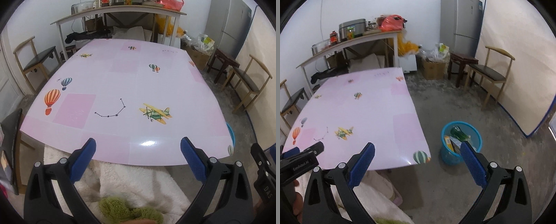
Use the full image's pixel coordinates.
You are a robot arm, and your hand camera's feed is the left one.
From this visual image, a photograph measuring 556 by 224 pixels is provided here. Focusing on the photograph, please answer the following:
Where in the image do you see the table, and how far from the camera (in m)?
(120, 86), 0.276 m

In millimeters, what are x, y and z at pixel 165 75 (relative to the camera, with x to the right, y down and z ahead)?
(89, -112, 324)

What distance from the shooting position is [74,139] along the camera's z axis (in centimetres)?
17.7

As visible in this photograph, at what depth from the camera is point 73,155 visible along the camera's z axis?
7.1 cm

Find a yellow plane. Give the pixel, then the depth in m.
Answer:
[155, 113], 0.231 m

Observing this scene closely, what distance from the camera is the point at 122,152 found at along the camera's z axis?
0.17 metres

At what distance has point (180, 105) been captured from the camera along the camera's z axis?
249 millimetres

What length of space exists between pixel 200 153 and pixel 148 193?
0.421 ft

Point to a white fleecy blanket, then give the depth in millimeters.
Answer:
(134,186), 147 millimeters

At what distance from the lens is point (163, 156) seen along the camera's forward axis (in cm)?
17.4

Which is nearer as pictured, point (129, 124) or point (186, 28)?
point (129, 124)

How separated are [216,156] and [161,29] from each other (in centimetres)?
177.9

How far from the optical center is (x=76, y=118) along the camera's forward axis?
0.21 m

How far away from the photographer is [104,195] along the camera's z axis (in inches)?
5.58

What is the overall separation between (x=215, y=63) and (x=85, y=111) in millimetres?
1900

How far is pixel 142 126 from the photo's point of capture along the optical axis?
0.21m

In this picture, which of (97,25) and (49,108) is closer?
(49,108)

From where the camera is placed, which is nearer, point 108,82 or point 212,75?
point 108,82

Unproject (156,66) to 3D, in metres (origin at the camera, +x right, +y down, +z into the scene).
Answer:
(0.065, -0.155, 0.355)

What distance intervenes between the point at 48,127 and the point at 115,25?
6.094 feet
